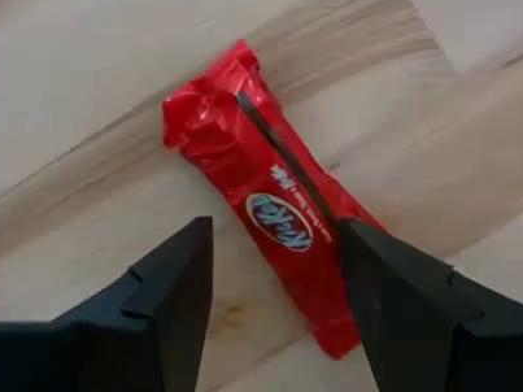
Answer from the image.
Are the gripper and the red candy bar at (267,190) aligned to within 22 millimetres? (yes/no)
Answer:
yes
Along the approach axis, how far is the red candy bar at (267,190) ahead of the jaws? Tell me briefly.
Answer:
Looks like 8 millimetres.
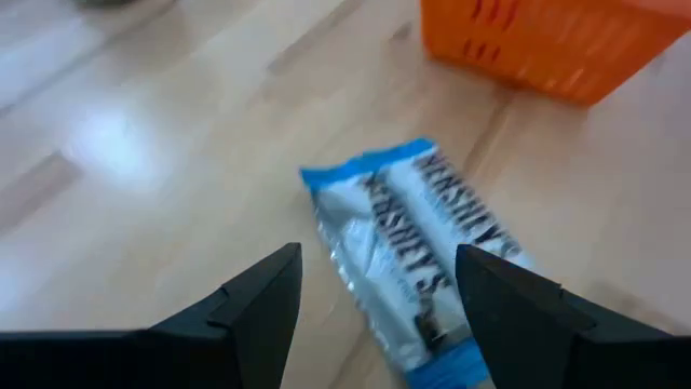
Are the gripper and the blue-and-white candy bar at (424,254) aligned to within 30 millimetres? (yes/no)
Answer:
yes
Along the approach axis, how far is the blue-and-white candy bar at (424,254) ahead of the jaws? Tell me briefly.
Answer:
Looks like 12 millimetres.
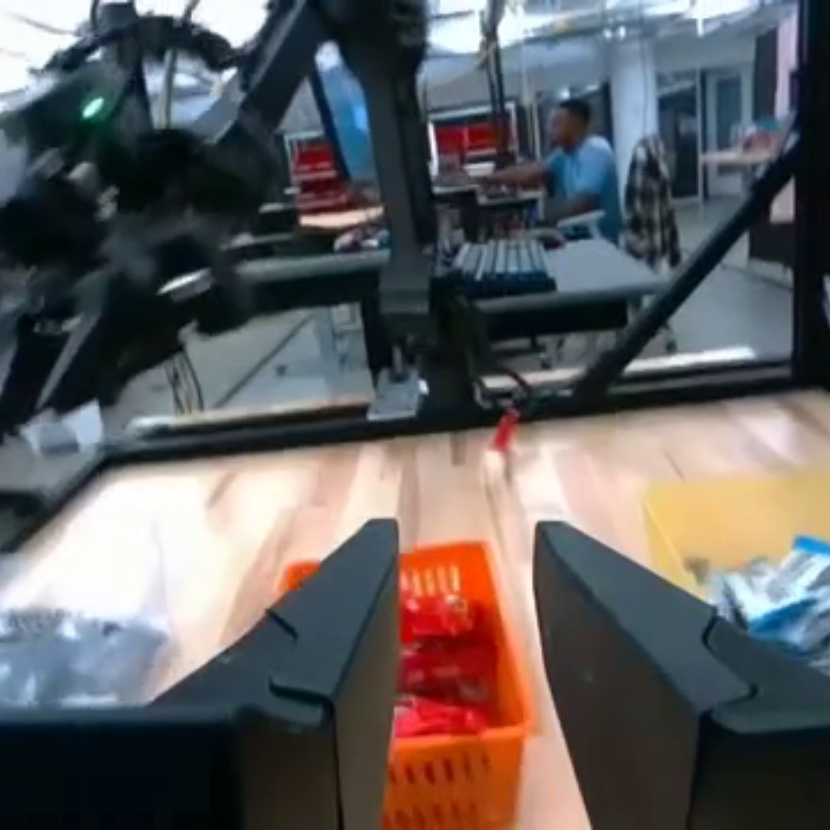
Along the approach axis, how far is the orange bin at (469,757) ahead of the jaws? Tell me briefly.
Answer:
Looks like 120 millimetres.
